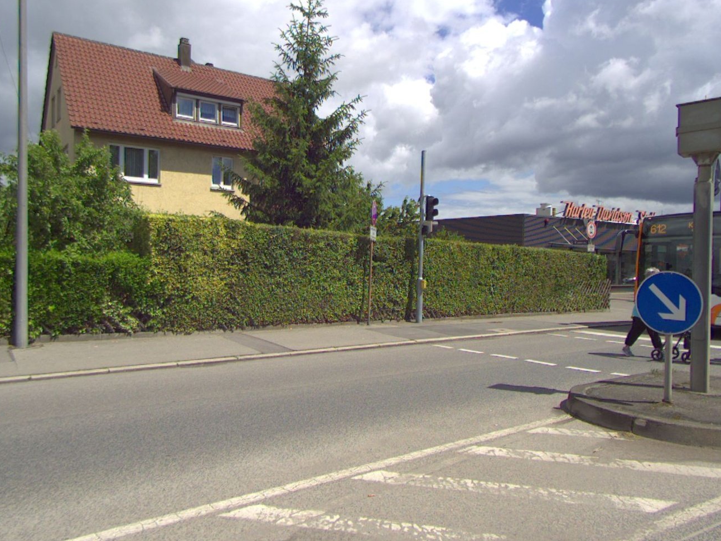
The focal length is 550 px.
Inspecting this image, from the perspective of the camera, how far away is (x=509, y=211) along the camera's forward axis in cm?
3187

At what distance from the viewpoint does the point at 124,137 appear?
71.3ft

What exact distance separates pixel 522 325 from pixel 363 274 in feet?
13.2

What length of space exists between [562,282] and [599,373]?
11.5 m

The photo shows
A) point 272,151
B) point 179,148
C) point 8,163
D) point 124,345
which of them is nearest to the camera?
point 124,345

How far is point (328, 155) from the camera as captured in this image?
15.8m

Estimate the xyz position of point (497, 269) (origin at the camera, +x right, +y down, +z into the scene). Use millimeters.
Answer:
(4027, -25, 16776)

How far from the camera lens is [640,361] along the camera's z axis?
30.0 feet

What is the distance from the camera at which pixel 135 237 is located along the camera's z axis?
10.2 metres

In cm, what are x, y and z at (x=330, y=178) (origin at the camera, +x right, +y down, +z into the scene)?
(-92, -265, 1641)

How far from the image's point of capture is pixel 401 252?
14163mm

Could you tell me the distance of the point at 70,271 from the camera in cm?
899

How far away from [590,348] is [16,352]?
9.71 meters

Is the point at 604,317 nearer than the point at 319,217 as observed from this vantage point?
No

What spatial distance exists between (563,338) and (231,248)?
7.09 metres

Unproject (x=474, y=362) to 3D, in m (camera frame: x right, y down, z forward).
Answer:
(1.72, 1.36, 8.65)

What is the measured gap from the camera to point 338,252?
1282cm

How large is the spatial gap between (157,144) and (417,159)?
13.3 m

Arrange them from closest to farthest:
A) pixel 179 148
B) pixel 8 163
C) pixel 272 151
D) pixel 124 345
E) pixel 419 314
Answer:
pixel 124 345 < pixel 8 163 < pixel 419 314 < pixel 272 151 < pixel 179 148

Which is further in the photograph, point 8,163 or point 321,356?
point 8,163

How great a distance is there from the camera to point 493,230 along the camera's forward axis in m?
32.9

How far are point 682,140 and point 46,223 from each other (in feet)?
32.2

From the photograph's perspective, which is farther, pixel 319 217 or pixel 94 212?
pixel 319 217
